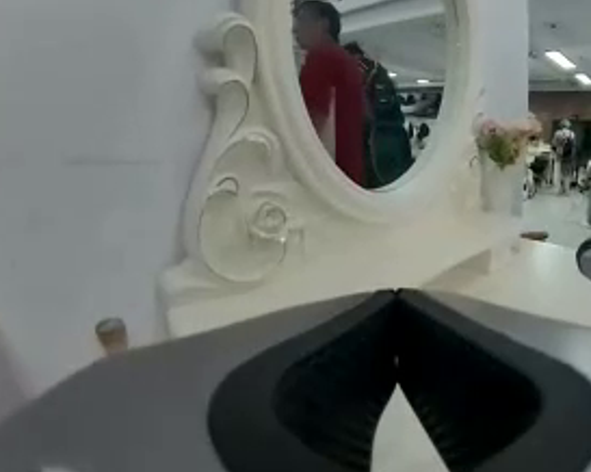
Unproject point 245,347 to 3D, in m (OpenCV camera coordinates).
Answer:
(-0.013, 0.028, 0.087)

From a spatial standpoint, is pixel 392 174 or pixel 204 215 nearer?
pixel 204 215

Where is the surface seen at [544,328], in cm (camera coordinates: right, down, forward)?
(6.3, 2.9, 7.3)

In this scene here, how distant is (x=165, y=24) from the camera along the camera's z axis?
325mm

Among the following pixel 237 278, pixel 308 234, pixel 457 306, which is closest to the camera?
pixel 457 306

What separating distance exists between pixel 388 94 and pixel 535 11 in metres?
3.754

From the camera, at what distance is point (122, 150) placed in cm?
35.2

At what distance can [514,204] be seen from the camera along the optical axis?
0.785 metres

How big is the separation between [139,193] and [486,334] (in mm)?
378

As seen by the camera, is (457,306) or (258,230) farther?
(258,230)

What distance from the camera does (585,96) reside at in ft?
13.103

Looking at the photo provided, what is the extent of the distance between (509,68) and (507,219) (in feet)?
1.622

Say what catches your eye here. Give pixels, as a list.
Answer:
- oval mirror (362, 50)

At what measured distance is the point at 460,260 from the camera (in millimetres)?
504

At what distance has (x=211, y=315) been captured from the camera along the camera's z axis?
393 millimetres

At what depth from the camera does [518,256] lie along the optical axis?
0.703 metres

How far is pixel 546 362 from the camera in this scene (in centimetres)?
6.0

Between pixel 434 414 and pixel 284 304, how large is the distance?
0.325 meters
